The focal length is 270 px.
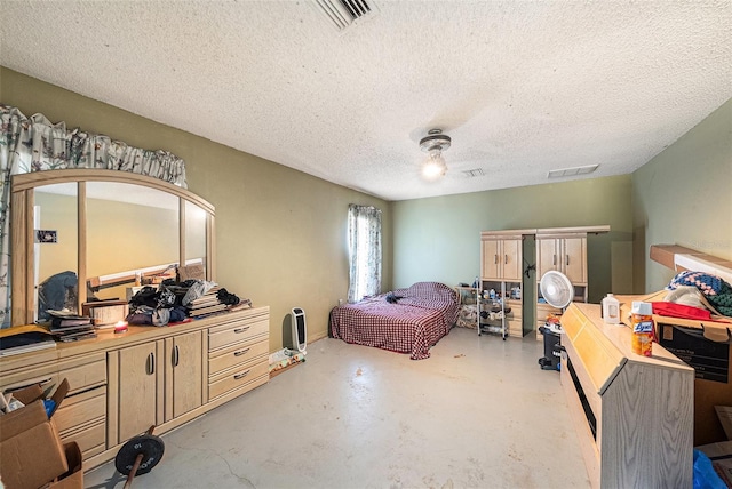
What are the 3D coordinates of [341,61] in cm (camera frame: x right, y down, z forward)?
(-14, -104, 151)

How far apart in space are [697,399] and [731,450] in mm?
230

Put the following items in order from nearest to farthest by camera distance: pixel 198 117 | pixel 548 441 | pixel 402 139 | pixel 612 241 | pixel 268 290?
pixel 548 441 → pixel 198 117 → pixel 402 139 → pixel 268 290 → pixel 612 241

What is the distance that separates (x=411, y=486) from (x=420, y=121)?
8.21ft

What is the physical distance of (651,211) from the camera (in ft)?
10.3

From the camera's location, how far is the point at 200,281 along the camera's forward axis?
2338 millimetres

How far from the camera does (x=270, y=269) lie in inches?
129

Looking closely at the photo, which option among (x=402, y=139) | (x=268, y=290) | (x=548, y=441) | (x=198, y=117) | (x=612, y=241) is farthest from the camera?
(x=612, y=241)

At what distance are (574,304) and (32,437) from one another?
3674 mm

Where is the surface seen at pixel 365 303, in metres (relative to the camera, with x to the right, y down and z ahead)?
(-0.01, 0.99, 4.49)

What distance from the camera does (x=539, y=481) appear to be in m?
1.54

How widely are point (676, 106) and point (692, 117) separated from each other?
0.33 metres

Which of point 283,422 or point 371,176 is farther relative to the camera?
point 371,176

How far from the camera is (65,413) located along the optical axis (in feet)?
4.83

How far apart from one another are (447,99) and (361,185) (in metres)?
2.65

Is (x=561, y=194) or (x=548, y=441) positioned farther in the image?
(x=561, y=194)

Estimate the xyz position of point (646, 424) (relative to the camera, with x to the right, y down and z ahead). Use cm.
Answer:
(133, 85, 126)

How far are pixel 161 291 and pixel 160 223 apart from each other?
604 mm

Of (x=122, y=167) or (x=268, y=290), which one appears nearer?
(x=122, y=167)

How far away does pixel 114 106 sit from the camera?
2.07m

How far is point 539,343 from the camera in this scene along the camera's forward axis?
3814 millimetres

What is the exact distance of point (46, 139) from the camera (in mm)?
1734

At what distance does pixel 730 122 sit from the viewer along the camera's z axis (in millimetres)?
1847
